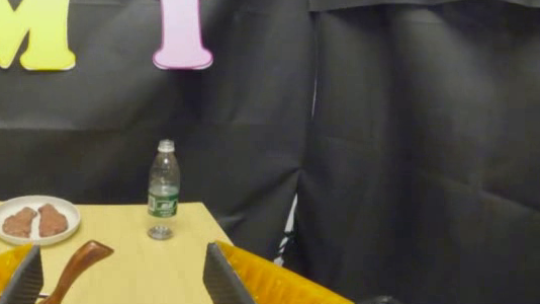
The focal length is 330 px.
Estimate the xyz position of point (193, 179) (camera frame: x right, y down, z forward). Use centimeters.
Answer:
(-22.7, 9.5, 95.8)

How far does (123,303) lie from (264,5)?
930mm

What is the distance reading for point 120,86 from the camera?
29.30 inches

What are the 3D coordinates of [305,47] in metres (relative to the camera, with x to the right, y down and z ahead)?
(0.134, -0.354, 0.978)

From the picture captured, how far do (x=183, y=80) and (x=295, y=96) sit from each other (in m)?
0.368

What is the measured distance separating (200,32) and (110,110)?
34.1cm

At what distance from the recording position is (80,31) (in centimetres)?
66.4

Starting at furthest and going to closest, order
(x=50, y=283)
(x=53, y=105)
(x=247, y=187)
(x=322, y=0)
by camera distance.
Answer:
(x=247, y=187) → (x=322, y=0) → (x=53, y=105) → (x=50, y=283)

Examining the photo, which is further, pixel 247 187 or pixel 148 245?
pixel 247 187

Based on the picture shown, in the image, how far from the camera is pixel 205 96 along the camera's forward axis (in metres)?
0.893

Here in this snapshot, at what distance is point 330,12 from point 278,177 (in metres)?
0.612

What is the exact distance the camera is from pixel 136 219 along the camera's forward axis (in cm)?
67.5

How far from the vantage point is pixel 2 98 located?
58.8 cm

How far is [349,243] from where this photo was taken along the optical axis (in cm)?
93.9

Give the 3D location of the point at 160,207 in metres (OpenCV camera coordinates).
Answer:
(-0.207, 0.124, 0.599)

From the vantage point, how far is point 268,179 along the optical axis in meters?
1.088

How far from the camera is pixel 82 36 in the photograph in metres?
0.671

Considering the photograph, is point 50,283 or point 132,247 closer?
point 50,283

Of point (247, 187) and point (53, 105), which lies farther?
point (247, 187)

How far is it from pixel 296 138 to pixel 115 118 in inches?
22.82

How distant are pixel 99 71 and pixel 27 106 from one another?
218mm

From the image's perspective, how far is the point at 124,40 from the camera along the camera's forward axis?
72.3 cm

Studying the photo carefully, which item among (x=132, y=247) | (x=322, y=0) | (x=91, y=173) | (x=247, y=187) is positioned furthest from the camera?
(x=247, y=187)
